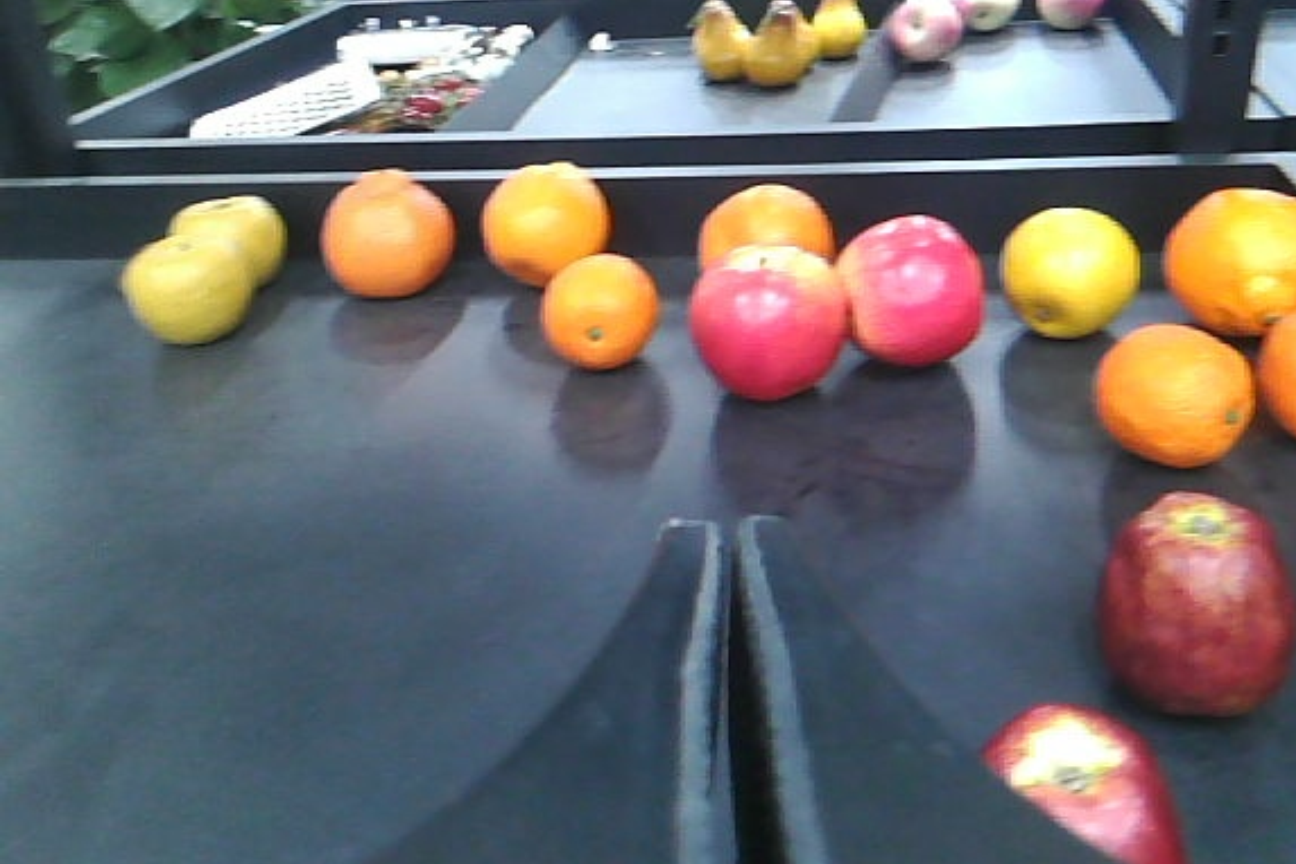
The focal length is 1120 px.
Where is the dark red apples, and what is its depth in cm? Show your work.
Location: (1195, 602)
Edges: (1198, 494), (1198, 715)
Size in the image = 715 - 494 = 221 px
True size: about 8.3 cm
Depth = focal length * true size / size in the image = 1120 * 8.3 / 221 = 42.1 cm
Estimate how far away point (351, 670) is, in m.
0.505
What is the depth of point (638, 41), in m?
1.680
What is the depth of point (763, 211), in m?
0.768
